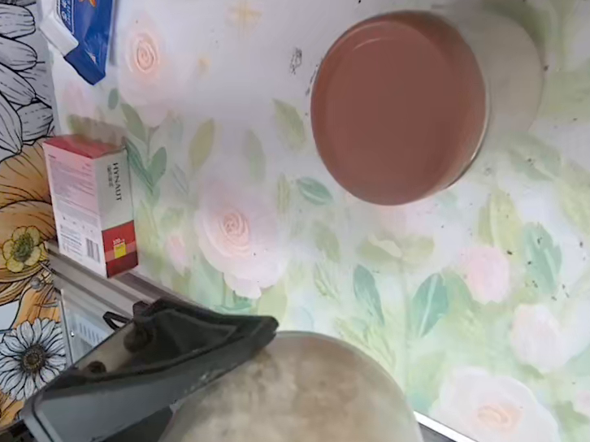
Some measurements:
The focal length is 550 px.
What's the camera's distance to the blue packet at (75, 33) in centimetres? 53.1 centimetres.
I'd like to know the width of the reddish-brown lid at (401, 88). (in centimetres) 8.2 centimetres.
